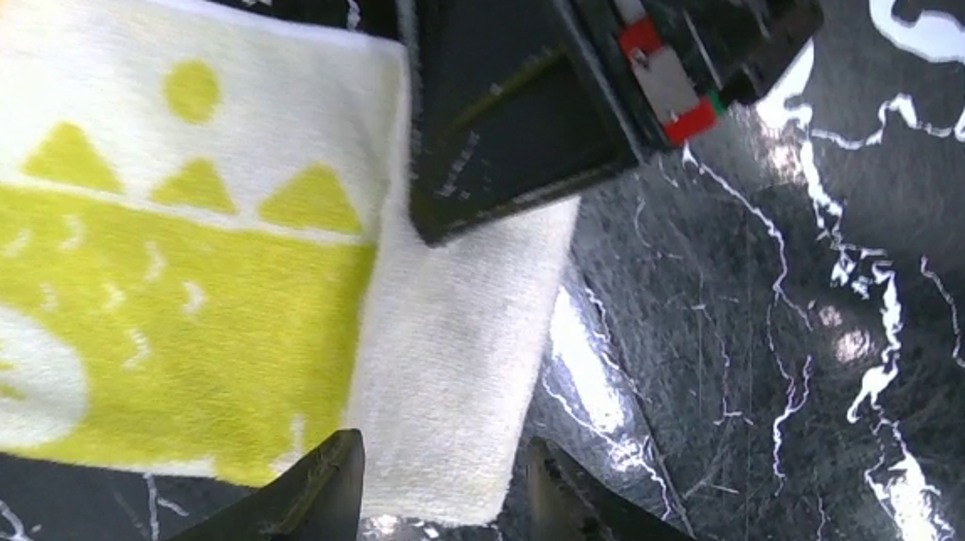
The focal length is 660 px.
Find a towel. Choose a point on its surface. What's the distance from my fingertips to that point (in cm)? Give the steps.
Where the fingertips would meet: at (444, 455), depth ≈ 14.9 cm
Towel: at (175, 276), depth ≈ 18.5 cm
Forward = object depth − fingertip depth = 18.5 − 14.9 = 3.6 cm
Right of the fingertips ≈ -7.7 cm
Down from the fingertips ≈ -4.6 cm
Distance = √(forward² + right² + down²) = √(3.6² + (-7.7)² + (-4.6)²) = 9.7 cm
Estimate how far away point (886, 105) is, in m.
0.195
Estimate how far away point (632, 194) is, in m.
0.199
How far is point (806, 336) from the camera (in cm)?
21.3
